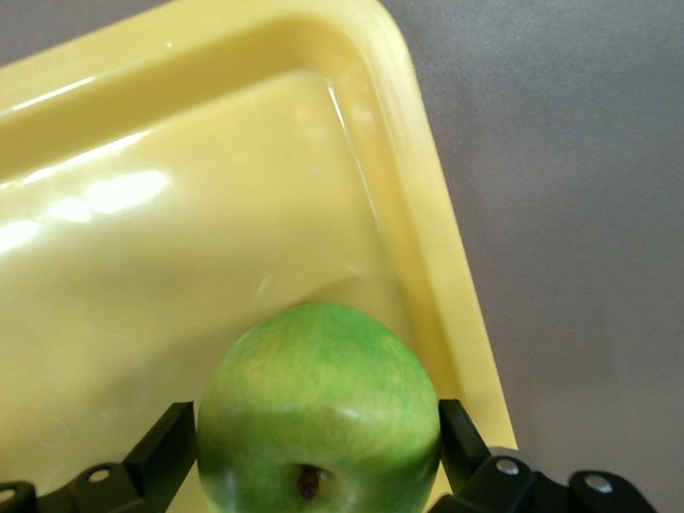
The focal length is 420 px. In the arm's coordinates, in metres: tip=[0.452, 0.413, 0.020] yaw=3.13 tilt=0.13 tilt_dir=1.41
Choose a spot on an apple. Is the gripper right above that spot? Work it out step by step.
Apple: pixel (319, 412)
Spot straight below the gripper: (317, 408)
Offset right in the picture ~ 0.005 m
Offset up in the picture ~ 0.029 m
Picture right, in the arm's axes = (cos(yaw), sin(yaw)) = (cos(3.13), sin(3.13)) = (-1.000, 0.012)
Picture up, in the arm's axes = (-sin(yaw), cos(yaw)) = (-0.012, -1.000)
Move = offset right * picture right + offset up * picture up = 0.005 * (-1.000, 0.012) + 0.029 * (-0.012, -1.000) = (-0.005, -0.029) m
Goal = tip + move = (0.452, 0.413) + (-0.005, -0.029) = (0.447, 0.384) m
Length of the move = sqrt((-0.005)**2 + (-0.029)**2) = 0.029 m
Lined up (within 0.02 m)? 0.029 >= 0.02, so no
